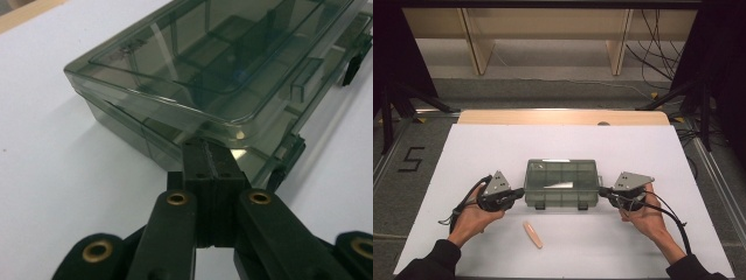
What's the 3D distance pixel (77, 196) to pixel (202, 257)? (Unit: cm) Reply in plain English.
~8.4 centimetres
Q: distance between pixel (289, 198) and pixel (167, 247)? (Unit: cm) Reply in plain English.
My estimate is 11.6 centimetres.
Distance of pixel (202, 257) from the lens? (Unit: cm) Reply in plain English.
Pixel (202, 257) sits about 13.1 centimetres away.
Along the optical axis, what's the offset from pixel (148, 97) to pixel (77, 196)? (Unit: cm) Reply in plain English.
Pixel (77, 196) sits 4.6 centimetres further back.
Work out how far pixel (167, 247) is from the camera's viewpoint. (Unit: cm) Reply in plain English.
5.4 centimetres.
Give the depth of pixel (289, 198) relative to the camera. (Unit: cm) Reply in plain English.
15.0 centimetres from the camera.
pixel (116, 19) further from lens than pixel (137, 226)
yes
